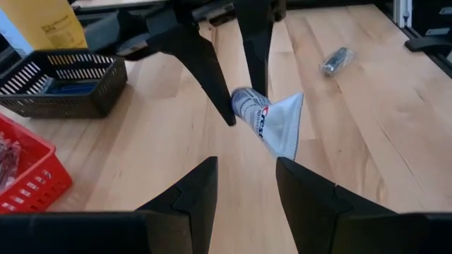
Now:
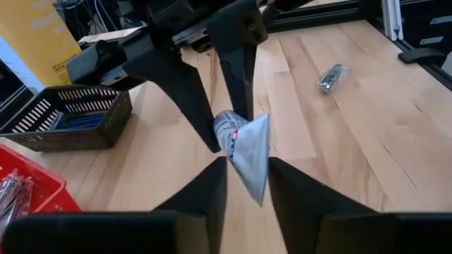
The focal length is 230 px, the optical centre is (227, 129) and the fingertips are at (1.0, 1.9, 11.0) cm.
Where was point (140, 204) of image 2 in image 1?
[133, 176]
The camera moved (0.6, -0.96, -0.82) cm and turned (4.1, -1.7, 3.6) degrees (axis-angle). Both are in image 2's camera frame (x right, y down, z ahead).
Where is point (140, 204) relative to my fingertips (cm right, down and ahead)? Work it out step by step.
Same point in image 1: (133, 176)
Lens distortion: small
With the camera's turn undone = (133, 176) rotated by (-4.1, 1.7, -3.6) degrees = (143, 198)
Shift in y = 198 - 204 = -6 px, too small to triangulate
Depth by eye ≈ 25.4 cm
Right of the camera ≈ -9.8 cm
Down from the camera ≈ 8.4 cm
From the fingertips = (right, down, depth) - fingertips = (-9.8, 8.4, 25.4) - (1.0, 1.9, 11.0) = (-10.8, 6.5, 14.4) cm
Is that point where the fingertips would close? no
